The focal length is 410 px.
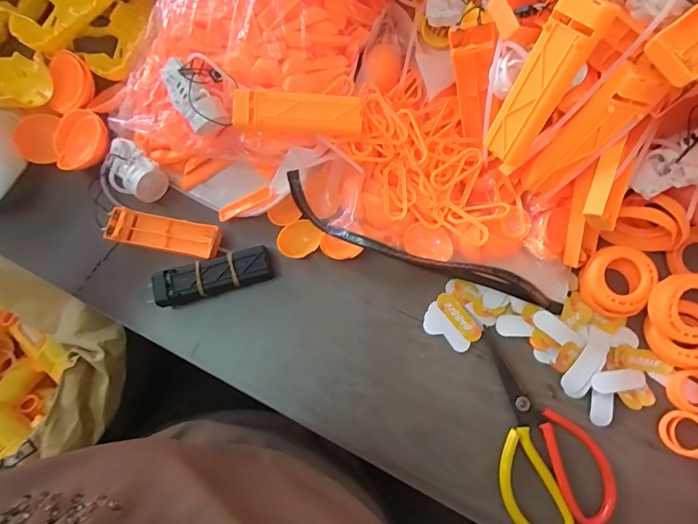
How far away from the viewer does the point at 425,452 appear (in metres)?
0.364

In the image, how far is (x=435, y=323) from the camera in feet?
1.244

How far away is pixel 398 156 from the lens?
0.371 m

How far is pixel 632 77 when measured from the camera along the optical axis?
24.7cm

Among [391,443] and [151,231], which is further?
[151,231]

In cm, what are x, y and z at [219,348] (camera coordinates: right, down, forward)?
(-12.4, 8.4, 39.6)

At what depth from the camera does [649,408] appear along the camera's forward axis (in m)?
0.346

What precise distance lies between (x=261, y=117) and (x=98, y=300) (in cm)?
25.5

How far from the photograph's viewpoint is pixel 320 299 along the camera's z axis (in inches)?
15.72

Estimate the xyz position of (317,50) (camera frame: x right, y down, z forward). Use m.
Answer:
(-0.028, -0.191, 0.370)

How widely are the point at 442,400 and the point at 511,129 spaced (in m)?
0.236

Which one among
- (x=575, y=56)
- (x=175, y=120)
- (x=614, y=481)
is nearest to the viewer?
(x=575, y=56)

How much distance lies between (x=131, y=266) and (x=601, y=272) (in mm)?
455

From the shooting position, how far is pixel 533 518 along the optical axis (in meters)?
0.333

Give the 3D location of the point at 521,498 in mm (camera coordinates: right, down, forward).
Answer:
(145, 197, 336)

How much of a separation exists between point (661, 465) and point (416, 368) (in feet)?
0.713

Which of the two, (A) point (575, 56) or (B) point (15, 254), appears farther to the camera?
(B) point (15, 254)

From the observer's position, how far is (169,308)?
404 millimetres

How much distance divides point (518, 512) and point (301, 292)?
268 millimetres

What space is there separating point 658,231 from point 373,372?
28.7 cm

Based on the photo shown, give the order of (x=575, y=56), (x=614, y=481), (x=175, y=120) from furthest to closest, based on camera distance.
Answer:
(x=175, y=120) > (x=614, y=481) > (x=575, y=56)

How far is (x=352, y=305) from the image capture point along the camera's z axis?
397mm
